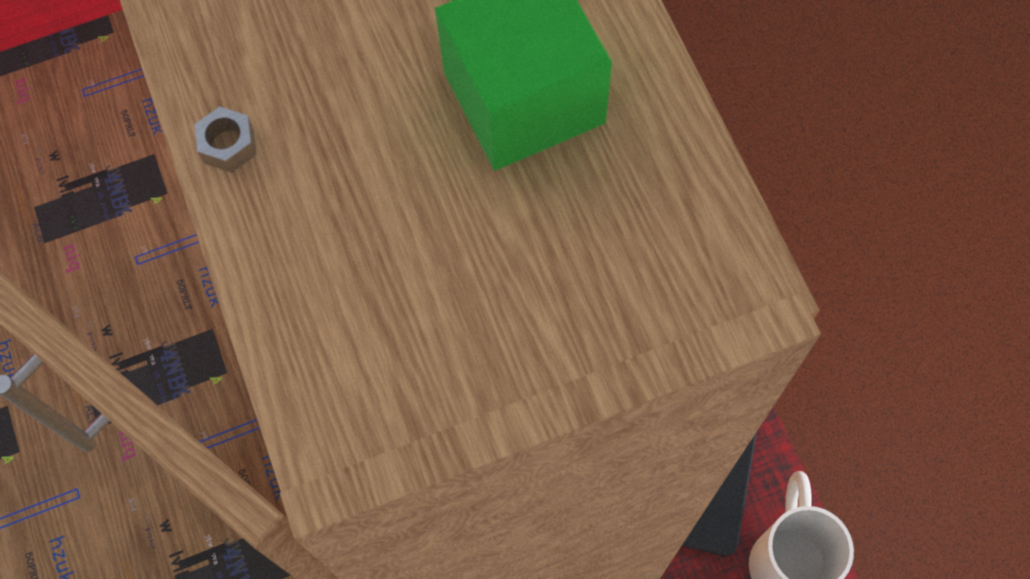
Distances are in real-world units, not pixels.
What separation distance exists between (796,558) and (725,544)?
0.061m

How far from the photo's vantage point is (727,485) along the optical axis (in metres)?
1.083

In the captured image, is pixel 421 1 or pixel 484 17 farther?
pixel 421 1

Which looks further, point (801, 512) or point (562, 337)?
point (801, 512)

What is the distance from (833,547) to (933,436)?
1.044 metres

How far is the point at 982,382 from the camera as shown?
2.014m

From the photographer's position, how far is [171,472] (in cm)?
41.7

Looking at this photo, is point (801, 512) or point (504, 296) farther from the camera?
point (801, 512)

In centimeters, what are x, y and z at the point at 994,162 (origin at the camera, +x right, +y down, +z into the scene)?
(82.4, -21.8, 215.1)

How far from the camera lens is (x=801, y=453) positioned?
1979 mm

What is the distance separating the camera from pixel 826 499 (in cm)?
195.3

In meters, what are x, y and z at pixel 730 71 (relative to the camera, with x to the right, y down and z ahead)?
(0.383, -0.387, 2.224)

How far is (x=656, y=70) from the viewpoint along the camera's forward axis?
0.467 m

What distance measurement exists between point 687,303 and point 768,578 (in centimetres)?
63.3

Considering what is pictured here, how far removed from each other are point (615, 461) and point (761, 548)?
0.554 m

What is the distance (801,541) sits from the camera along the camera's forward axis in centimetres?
106.9

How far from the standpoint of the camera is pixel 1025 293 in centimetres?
206.6
